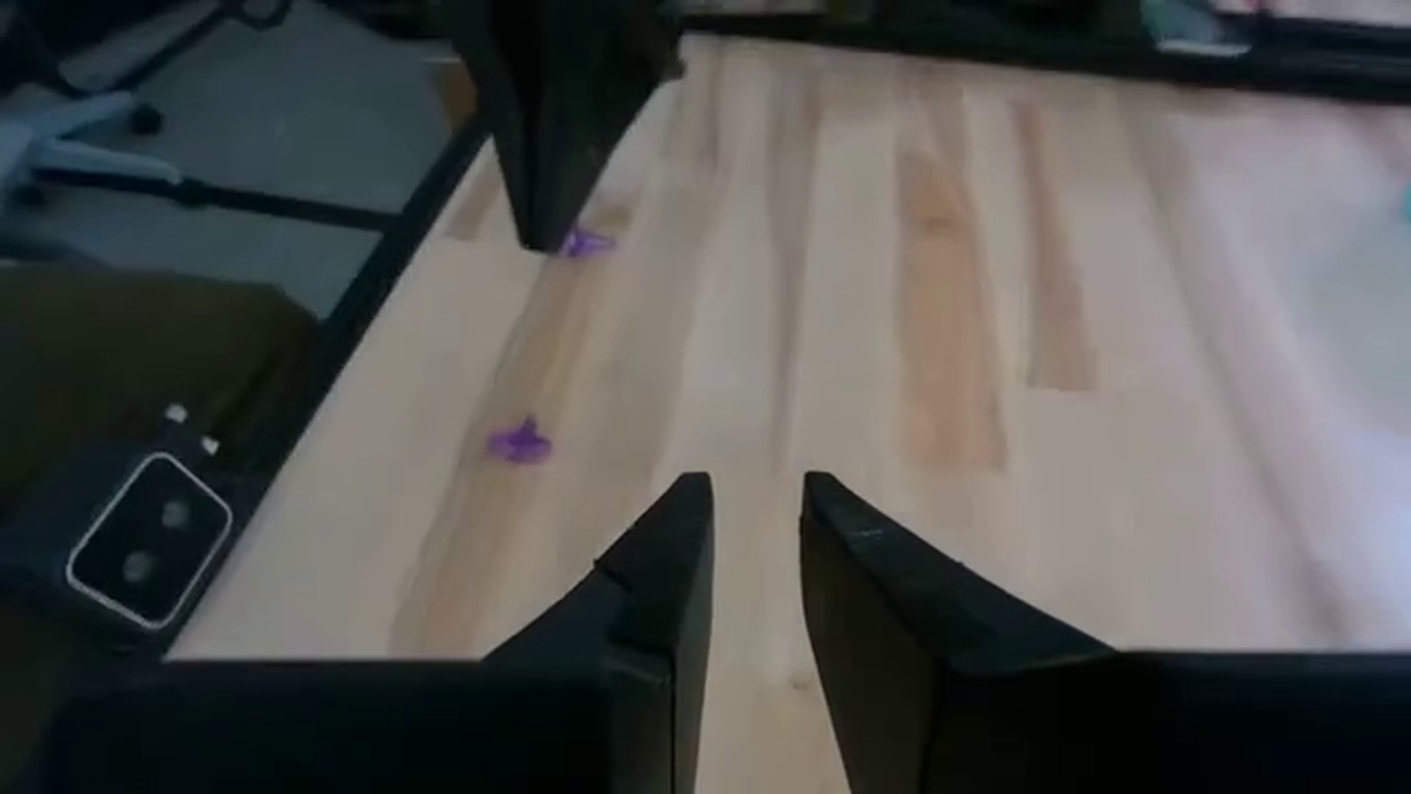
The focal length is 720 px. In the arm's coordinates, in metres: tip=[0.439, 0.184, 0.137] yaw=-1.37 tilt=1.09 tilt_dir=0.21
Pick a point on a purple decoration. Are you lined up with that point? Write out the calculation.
Purple decoration: pixel (516, 444)
Where the gripper would land if it went straight down: (742, 764)
Offset right in the picture ≈ -0.083 m
Offset up in the picture ≈ 0.113 m
Picture right, in the arm's axes = (cos(yaw), sin(yaw)) = (cos(-1.37), sin(-1.37)) = (0.199, -0.980)
Picture up, in the arm's axes = (-sin(yaw), cos(yaw)) = (0.980, 0.199)
Move = offset right × picture right + offset up × picture up = -0.083 × (0.199, -0.980) + 0.113 × (0.980, 0.199) = (0.094, 0.104) m
Target = tip + move = (0.439, 0.184) + (0.094, 0.104) = (0.533, 0.288) m
Distance to move = √(0.094² + 0.104²) = 0.140 m
Lined up (within 0.02 m)? 0.140 ≥ 0.02, so no
